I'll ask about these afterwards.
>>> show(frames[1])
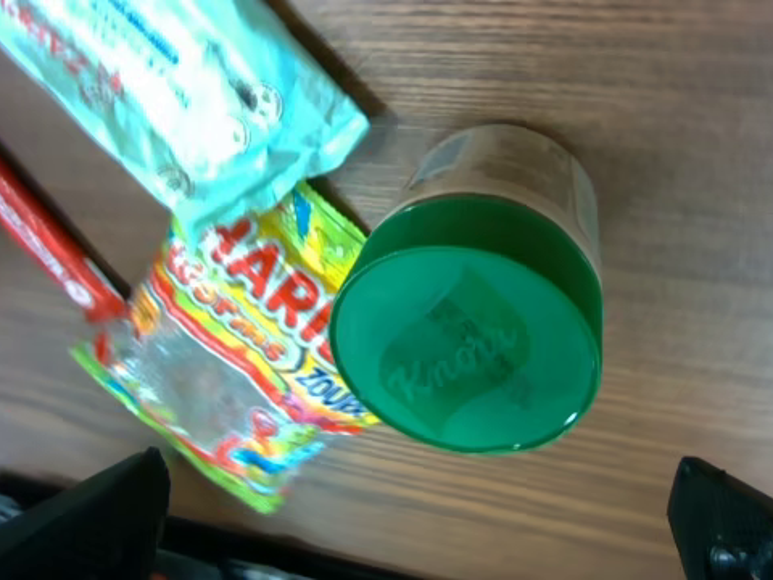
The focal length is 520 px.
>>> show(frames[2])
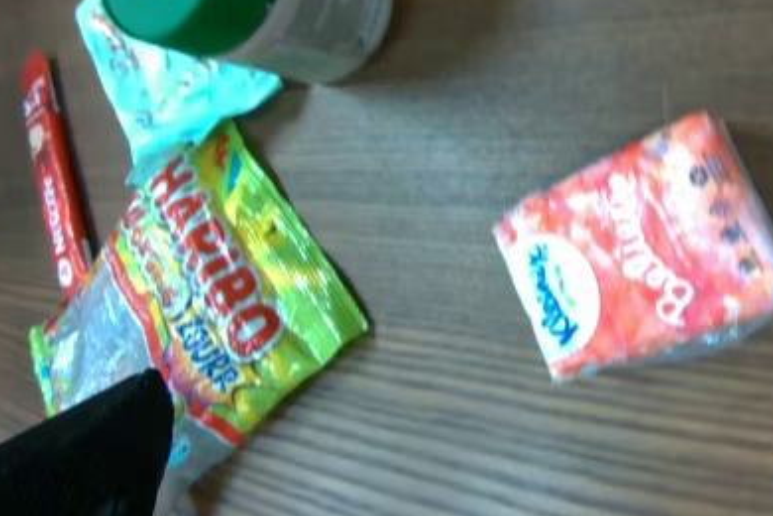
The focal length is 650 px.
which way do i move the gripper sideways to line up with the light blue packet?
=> Left
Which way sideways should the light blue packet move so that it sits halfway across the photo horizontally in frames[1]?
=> Right
